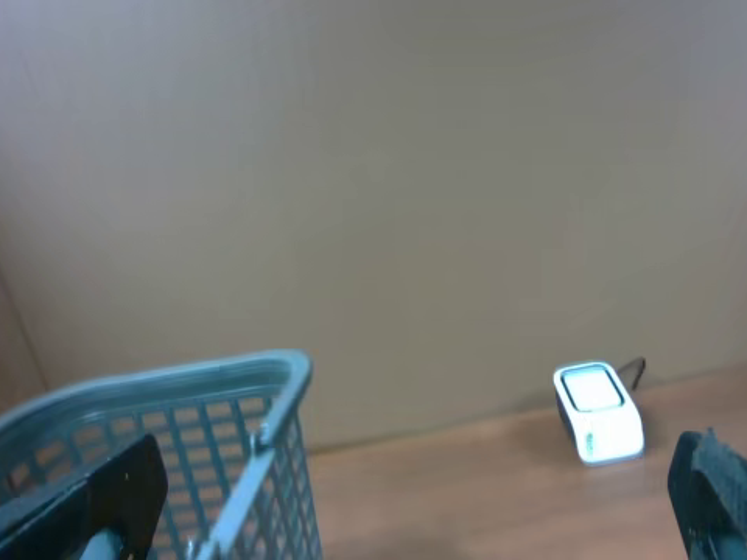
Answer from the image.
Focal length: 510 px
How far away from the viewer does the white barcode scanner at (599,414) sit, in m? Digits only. 0.669
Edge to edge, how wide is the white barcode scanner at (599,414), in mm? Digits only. 95
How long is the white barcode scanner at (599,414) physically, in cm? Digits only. 13.9
